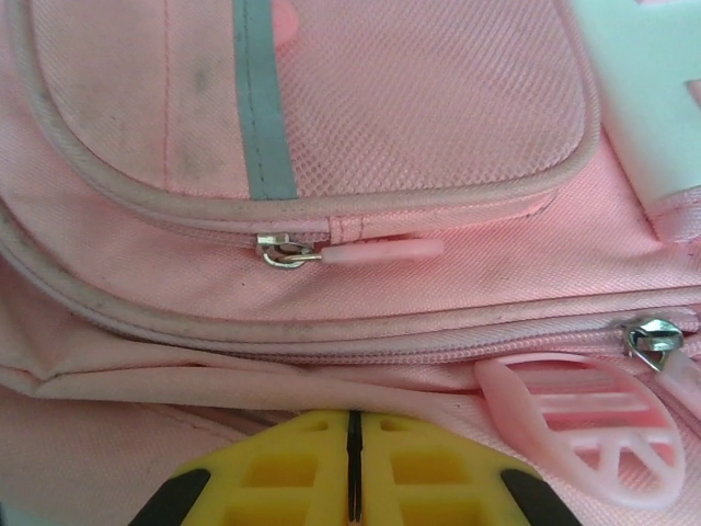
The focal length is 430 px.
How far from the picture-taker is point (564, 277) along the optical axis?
0.095m

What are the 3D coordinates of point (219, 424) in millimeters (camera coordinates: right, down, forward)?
(-29, 35, 96)

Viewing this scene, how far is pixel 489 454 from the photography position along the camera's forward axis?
0.068 metres

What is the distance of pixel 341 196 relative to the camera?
0.083m

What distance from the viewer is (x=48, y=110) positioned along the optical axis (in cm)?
8.6

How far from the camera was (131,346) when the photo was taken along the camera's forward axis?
90 mm

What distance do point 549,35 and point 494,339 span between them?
7.5cm

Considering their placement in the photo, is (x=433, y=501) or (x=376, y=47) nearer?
(x=433, y=501)

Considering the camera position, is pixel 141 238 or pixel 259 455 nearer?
pixel 259 455

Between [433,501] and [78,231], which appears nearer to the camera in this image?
[433,501]

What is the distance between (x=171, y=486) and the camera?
6.0 centimetres

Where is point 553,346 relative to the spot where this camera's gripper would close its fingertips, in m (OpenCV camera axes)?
(0.044, -0.016, 0.002)

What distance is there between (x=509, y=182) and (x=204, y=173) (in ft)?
0.200

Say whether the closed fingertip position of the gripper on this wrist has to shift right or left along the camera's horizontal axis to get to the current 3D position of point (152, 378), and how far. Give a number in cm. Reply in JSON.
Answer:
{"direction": "left", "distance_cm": 4.1}

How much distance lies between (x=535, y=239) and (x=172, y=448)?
9.4cm

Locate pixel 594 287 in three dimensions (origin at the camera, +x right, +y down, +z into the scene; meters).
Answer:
(0.054, 0.005, 0.095)

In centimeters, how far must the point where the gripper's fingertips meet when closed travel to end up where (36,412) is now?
7.0

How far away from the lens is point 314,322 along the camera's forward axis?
8.9cm

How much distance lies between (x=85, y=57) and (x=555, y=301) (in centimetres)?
11.5

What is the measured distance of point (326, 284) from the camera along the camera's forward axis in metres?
0.092

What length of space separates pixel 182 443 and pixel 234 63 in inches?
3.28

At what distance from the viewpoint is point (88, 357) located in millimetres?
90

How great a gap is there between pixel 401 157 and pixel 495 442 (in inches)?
2.37

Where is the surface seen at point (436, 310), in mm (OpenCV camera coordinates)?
(19, 10, 92)
